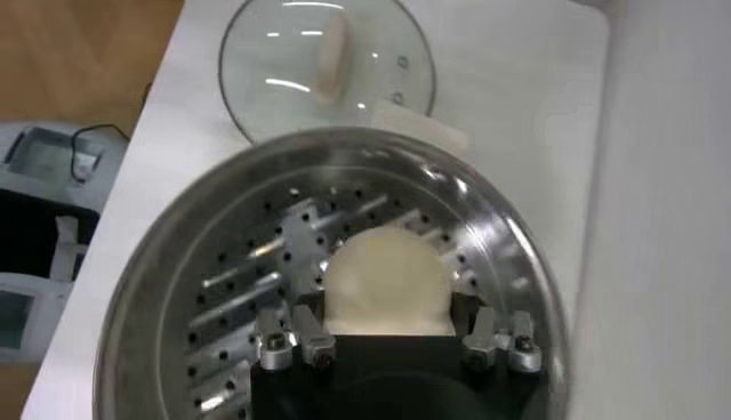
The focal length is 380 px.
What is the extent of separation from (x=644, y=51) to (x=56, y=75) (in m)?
1.481

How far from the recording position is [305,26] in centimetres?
50.0

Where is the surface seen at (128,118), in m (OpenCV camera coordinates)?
(-0.739, -0.287, 1.137)

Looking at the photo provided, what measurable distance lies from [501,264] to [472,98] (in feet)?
1.016

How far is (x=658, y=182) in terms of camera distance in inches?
16.83

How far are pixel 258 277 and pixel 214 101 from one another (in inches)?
10.85

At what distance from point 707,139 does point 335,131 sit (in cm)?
39.4

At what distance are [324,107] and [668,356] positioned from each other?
1.509ft

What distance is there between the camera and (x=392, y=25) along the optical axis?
0.514 meters

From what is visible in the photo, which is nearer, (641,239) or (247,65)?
(641,239)

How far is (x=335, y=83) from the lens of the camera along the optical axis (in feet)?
1.444

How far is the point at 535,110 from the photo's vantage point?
524mm

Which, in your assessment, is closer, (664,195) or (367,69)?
(664,195)

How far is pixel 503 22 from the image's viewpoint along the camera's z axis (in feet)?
1.775

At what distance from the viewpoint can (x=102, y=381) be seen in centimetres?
21.6

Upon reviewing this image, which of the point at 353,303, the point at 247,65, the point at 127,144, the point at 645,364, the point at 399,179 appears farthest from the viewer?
the point at 127,144

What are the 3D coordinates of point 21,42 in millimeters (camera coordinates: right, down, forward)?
(-1057, -512, 1130)

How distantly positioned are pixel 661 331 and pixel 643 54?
37.4 centimetres

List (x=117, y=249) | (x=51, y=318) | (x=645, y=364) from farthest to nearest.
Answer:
(x=51, y=318)
(x=117, y=249)
(x=645, y=364)

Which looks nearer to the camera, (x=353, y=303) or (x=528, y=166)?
(x=353, y=303)

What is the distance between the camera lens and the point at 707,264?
0.349m

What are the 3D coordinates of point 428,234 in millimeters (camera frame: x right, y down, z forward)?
(50, 19, 319)

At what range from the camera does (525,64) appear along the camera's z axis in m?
0.534
